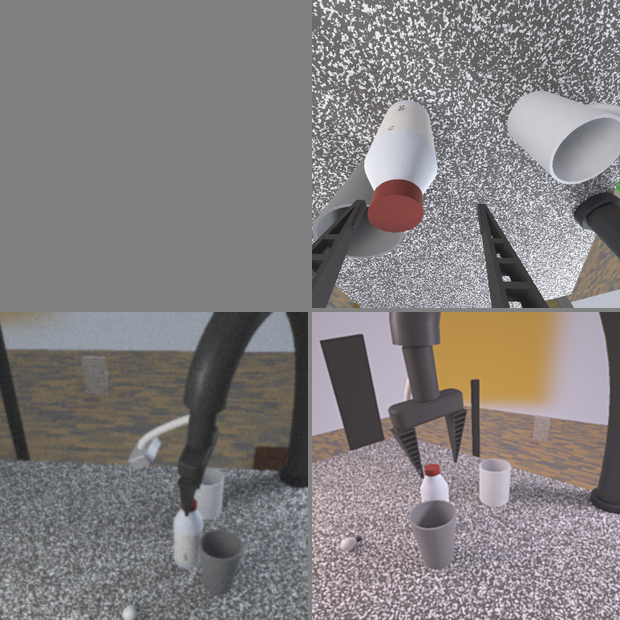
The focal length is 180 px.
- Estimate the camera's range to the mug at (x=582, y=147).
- ~0.209 m
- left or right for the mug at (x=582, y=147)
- Right
